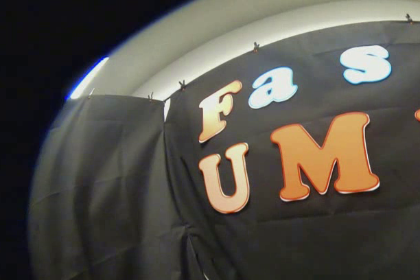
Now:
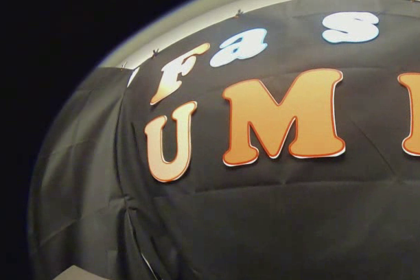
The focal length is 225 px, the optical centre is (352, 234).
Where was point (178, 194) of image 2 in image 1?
[239, 223]
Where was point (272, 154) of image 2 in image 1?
[321, 190]
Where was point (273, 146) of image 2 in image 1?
[321, 184]
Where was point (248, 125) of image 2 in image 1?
[297, 167]
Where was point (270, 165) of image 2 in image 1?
[319, 199]
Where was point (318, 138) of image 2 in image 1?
[357, 176]
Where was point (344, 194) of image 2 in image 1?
[382, 220]
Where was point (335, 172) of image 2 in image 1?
[373, 202]
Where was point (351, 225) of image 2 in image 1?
[389, 244]
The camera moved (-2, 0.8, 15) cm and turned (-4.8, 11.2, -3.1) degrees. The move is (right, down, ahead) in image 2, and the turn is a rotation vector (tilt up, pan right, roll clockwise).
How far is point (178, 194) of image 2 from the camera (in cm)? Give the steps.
In image 1: (239, 223)
Lens distortion: too large to triangulate
Estimated depth ≈ 65.6 cm
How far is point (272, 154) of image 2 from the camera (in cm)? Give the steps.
In image 1: (321, 190)
Lens distortion: too large to triangulate
Estimated depth ≈ 56.9 cm
